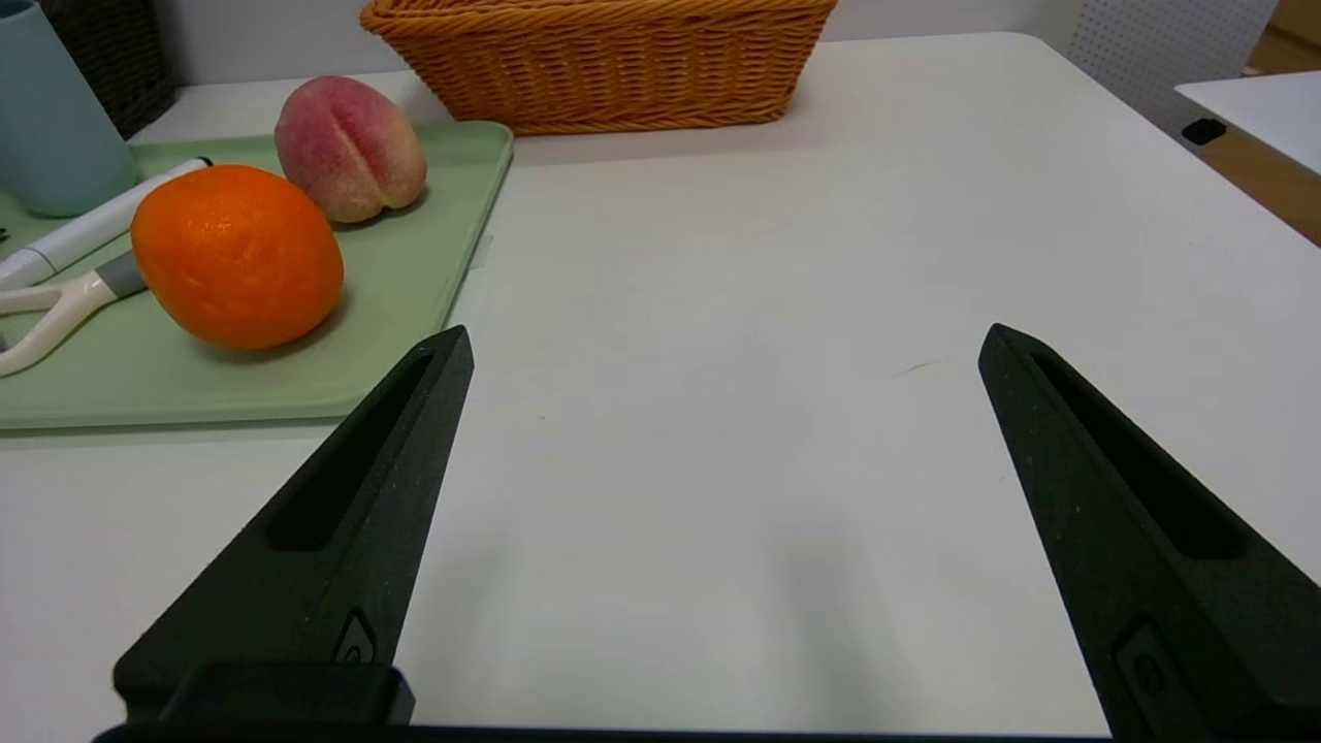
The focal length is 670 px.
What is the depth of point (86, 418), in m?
0.263
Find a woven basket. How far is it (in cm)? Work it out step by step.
Pixel: (543, 65)
Opposite edges: (411, 67), (802, 67)
Size in the image = 802 - 411 = 391 px
Real size ≈ 23.9 cm
Distance from the camera = focal length · real size / size in the image = 670 · 23.9 / 391 = 41.0 cm
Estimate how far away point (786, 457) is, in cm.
23.1
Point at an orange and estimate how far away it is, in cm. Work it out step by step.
Pixel: (235, 249)
Opposite edges: (204, 168), (273, 346)
Size in the image = √((273 - 204)² + (346 - 168)²) = 191 px
Real size ≈ 7.4 cm
Distance from the camera = focal length · real size / size in the image = 670 · 7.4 / 191 = 26.0 cm
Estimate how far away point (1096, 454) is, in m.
0.092
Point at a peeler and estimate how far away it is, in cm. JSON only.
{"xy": [75, 297], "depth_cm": 32.0}
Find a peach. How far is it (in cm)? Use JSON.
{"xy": [346, 140], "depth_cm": 33.6}
